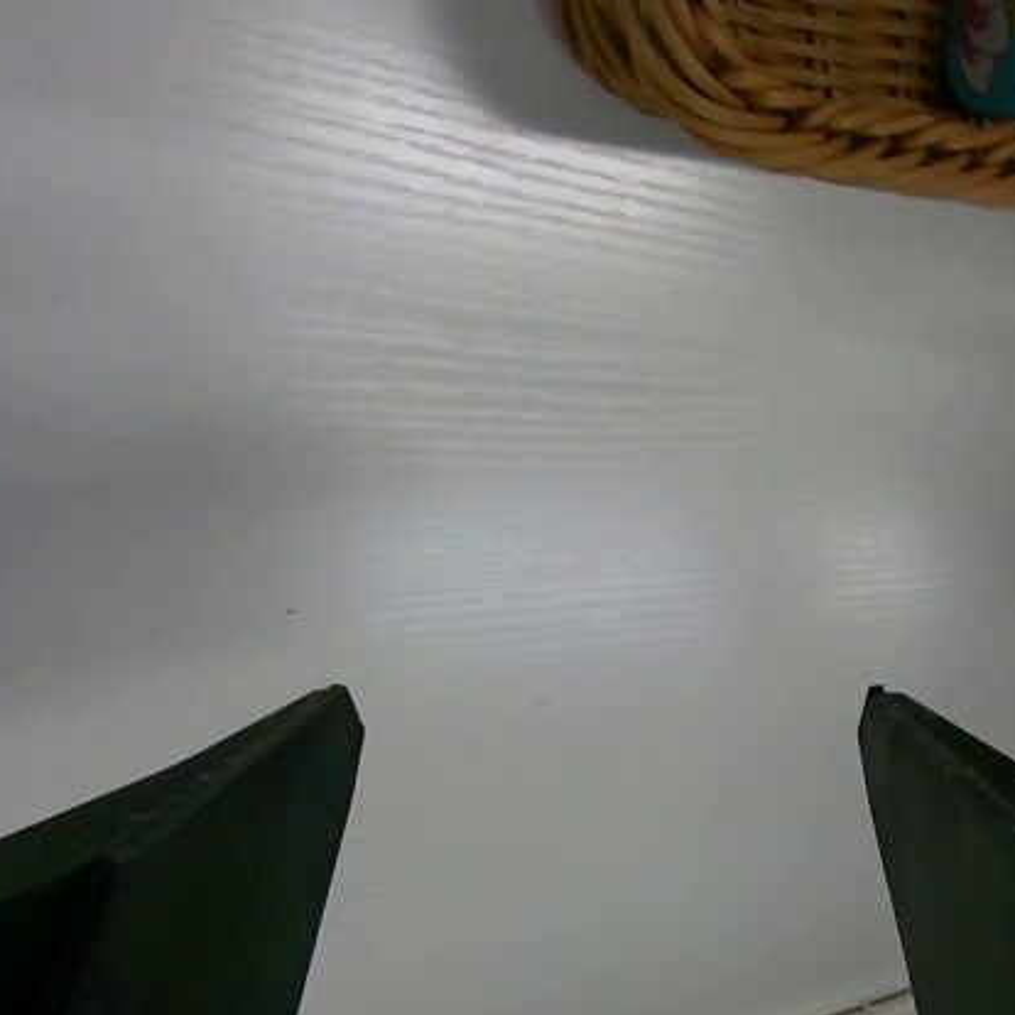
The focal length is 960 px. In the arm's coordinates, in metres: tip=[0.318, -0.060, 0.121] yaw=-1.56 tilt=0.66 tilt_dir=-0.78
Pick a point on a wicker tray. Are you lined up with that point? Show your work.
Wicker tray: at (805, 60)
Spot straight below the gripper: (397, 496)
Gap right in the picture ≈ 0.112 m
Gap up in the picture ≈ 0.101 m
Picture right, in the arm's axes = (cos(yaw), sin(yaw)) = (cos(-1.56), sin(-1.56)) = (0.011, -1.000)
Picture up, in the arm's axes = (-sin(yaw), cos(yaw)) = (1.000, 0.011)
Move = gap right · picture right + gap up · picture up = 0.112 · (0.011, -1.000) + 0.101 · (1.000, 0.011) = (0.102, -0.111) m
Target = tip + move = (0.318, -0.060) + (0.102, -0.111) = (0.420, -0.171) m
Length of the move = √(0.102² + (-0.111)²) = 0.151 m
Lined up (within 0.02 m)? 0.151 ≥ 0.02, so no
